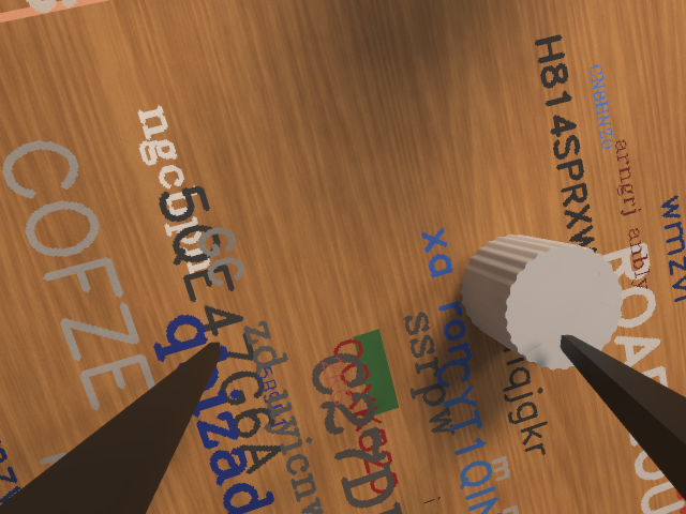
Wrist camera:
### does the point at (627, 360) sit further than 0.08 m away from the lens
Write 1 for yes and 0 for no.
1

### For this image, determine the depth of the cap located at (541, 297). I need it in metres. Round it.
That's 0.14 m.

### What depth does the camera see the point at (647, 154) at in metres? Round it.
I'd say 0.17 m.

